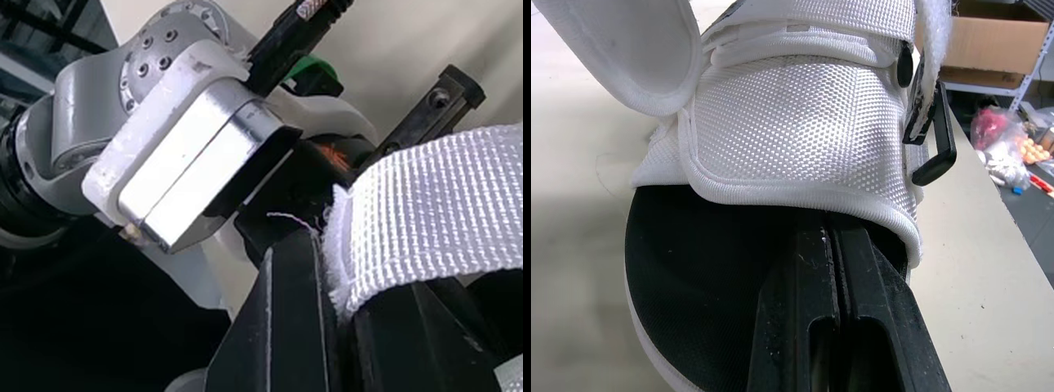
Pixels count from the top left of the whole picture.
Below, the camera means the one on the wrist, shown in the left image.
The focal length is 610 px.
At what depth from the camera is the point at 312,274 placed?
0.077m

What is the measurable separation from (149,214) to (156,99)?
26 millimetres

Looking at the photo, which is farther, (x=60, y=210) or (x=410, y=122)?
(x=60, y=210)

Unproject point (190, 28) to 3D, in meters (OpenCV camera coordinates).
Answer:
(-0.026, -0.062, 0.224)

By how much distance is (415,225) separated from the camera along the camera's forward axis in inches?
2.84

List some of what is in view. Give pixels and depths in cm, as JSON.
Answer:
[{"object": "white strap", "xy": [519, 210], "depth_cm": 6.7}]

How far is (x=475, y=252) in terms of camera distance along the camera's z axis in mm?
68

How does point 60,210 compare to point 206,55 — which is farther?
point 60,210

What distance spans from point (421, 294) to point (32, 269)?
31.2 centimetres

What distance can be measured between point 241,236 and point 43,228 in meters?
0.148

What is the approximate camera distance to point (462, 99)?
16.9cm

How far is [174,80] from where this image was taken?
131 mm

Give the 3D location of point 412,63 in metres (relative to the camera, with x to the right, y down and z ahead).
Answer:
(0.069, -0.061, 0.273)

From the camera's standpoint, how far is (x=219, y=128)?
132mm

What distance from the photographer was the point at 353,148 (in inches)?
7.31

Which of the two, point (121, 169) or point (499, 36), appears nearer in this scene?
point (121, 169)

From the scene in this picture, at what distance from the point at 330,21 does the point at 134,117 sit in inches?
2.02

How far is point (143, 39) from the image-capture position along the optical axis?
0.241m
